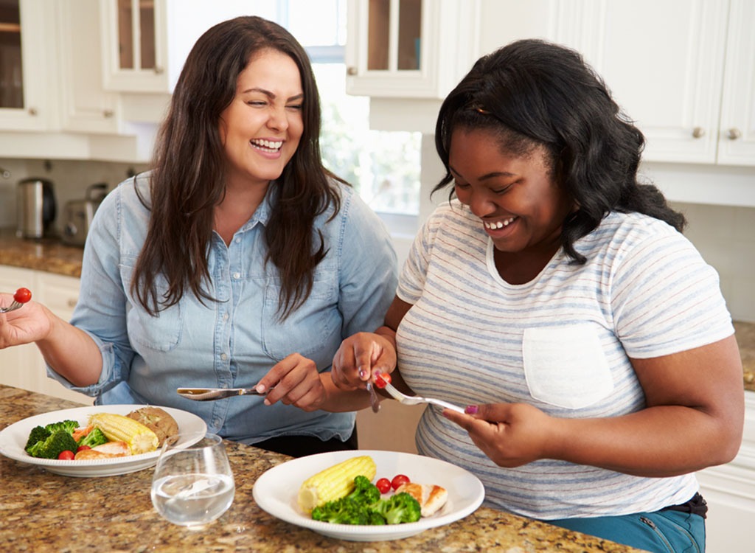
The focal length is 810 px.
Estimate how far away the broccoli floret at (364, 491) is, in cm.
105.5
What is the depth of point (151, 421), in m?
1.293
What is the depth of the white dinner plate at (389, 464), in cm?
110.8
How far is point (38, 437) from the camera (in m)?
1.222
